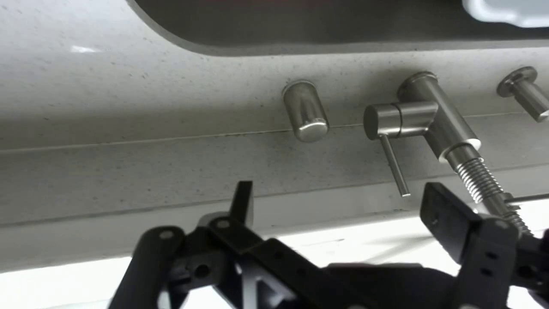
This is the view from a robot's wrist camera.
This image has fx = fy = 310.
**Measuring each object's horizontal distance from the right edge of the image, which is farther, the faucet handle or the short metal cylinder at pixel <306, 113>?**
the short metal cylinder

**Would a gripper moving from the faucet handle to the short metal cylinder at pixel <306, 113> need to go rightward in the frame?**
no

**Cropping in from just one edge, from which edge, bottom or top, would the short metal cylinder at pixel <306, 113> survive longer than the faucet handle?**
bottom

